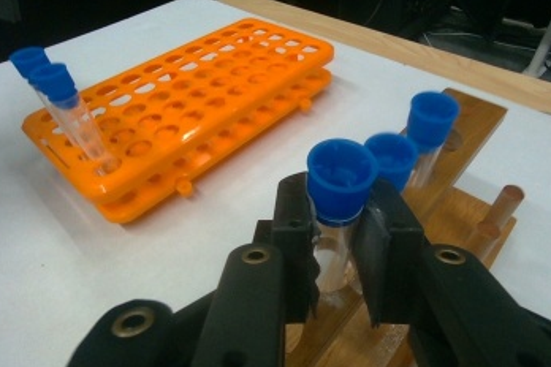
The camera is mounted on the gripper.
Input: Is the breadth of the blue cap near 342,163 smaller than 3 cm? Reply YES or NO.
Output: YES.
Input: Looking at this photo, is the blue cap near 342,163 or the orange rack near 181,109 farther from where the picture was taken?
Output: The orange rack.
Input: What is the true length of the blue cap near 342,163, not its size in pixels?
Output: About 1.9 cm.
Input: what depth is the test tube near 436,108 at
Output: About 12.1 cm.
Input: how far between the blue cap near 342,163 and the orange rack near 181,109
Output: About 22.7 cm.
